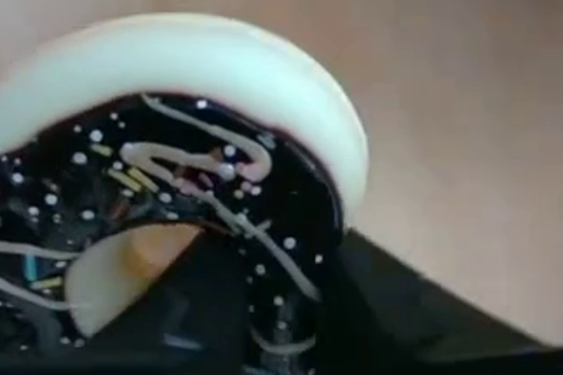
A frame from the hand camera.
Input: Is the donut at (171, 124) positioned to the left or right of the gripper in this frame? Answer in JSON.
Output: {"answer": "left"}
